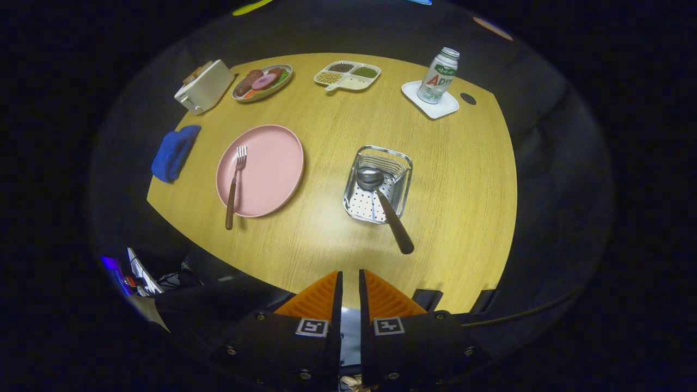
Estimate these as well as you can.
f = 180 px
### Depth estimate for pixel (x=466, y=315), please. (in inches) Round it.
10 in, roughly.

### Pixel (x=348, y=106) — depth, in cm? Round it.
Looks like 36 cm.

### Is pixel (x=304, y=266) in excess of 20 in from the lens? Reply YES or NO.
NO

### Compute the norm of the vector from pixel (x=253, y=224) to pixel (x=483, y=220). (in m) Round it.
Close to 0.45 m.

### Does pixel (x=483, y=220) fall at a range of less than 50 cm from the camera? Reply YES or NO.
YES

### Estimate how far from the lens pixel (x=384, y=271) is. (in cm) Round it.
It's 28 cm away.

